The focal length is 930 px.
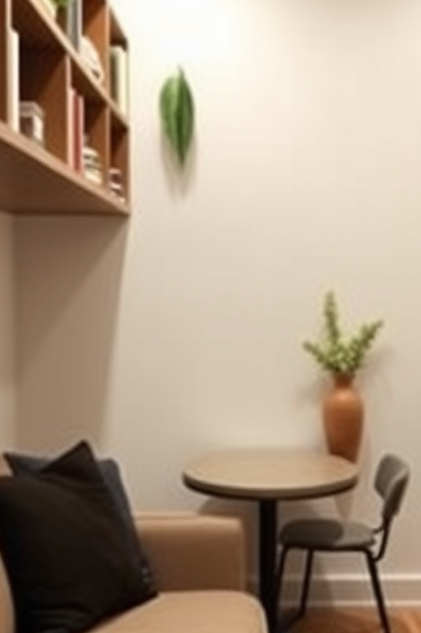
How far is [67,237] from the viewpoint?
167 inches

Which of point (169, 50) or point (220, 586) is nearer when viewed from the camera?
point (220, 586)

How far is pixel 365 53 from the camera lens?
13.6 ft

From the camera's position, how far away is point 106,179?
147 inches

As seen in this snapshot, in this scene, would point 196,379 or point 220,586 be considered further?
point 196,379

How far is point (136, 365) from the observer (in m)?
4.24

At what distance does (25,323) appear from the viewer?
4277mm

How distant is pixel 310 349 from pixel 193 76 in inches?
52.3

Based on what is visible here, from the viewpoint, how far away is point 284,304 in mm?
4194

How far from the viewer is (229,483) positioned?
3449 millimetres

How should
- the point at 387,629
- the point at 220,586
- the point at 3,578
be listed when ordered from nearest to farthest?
the point at 3,578, the point at 220,586, the point at 387,629

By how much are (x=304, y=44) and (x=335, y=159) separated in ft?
1.75

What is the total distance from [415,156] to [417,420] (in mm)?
1190

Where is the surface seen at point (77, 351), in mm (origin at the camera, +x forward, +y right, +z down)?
(4262, -592, 154)

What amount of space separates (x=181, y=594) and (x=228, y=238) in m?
1.75

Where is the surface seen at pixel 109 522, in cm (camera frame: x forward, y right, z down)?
(278, -29, 60)

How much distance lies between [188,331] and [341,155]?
3.44 ft

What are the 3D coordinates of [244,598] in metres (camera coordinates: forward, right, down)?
(2.93, 0.11, 0.87)

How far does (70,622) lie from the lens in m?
2.57

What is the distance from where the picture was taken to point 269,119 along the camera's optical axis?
4168mm

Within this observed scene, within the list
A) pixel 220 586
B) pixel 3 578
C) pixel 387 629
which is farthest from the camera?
pixel 387 629

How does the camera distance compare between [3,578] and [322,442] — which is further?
[322,442]

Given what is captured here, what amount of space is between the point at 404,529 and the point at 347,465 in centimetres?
64
